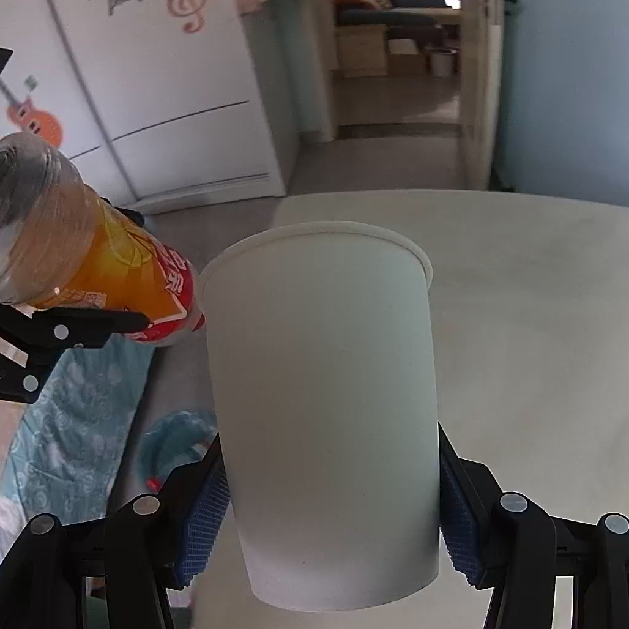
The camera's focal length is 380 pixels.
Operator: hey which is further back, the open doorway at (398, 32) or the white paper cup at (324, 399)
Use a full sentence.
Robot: In terms of distance to the camera, between the open doorway at (398, 32) and the white paper cup at (324, 399) the larger belongs to the open doorway.
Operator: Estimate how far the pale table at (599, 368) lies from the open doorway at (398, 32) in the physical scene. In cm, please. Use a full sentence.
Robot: As the crow flies, the open doorway at (398, 32) to the pale table at (599, 368) is 338.9 centimetres.
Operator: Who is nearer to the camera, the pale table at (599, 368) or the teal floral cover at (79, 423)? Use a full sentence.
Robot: Out of the pale table at (599, 368) and the teal floral cover at (79, 423), closest to the camera is the pale table.
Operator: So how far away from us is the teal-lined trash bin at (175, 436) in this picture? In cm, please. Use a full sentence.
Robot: In camera coordinates, the teal-lined trash bin at (175, 436) has a depth of 84.2 centimetres.
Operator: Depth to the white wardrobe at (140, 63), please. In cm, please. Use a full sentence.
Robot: The distance from the camera to the white wardrobe at (140, 63) is 112.4 centimetres.
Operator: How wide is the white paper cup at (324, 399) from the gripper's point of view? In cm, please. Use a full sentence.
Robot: Width-wise, the white paper cup at (324, 399) comes in at 5.6 centimetres.
